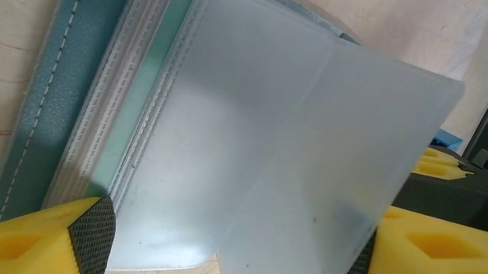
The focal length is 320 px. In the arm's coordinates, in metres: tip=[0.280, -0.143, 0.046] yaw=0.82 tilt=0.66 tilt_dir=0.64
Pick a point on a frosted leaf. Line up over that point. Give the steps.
Frosted leaf: at (315, 165)
Where the gripper would land: (186, 173)
Offset right in the picture ≈ 0.028 m
Offset up in the picture ≈ 0.010 m
Picture right, in the arm's axes = (cos(yaw), sin(yaw)) = (cos(0.82), sin(0.82)) = (0.682, 0.731)
Picture up, in the arm's axes = (-sin(yaw), cos(yaw)) = (-0.731, 0.682)
Move = offset right · picture right + offset up · picture up = 0.028 · (0.682, 0.731) + 0.010 · (-0.731, 0.682) = (0.012, 0.027) m
Target = tip + move = (0.280, -0.143) + (0.012, 0.027) = (0.292, -0.116) m
Distance to move = √(0.012² + 0.027²) = 0.030 m
Lined up to begin with (within 0.02 m)? 0.030 ≥ 0.02, so no
